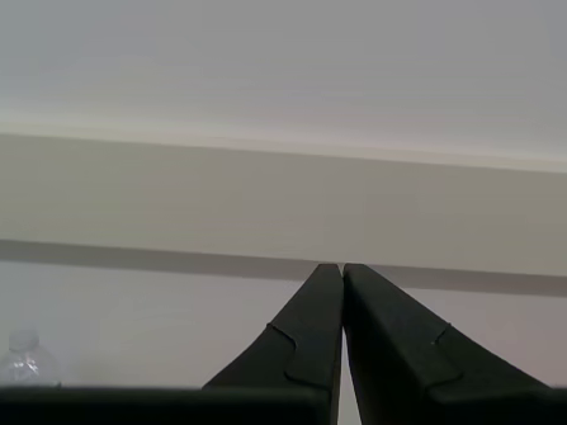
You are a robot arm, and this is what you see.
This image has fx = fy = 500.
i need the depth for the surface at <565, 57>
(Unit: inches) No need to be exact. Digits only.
14
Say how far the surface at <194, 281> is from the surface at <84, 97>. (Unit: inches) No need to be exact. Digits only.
7
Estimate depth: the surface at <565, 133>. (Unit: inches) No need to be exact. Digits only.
14
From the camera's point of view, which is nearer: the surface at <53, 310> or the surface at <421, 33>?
surface at <421, 33>
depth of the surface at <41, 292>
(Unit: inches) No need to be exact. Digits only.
17
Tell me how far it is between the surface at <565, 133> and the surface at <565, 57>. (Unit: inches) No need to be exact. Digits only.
2
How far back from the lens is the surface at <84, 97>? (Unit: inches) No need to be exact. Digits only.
15
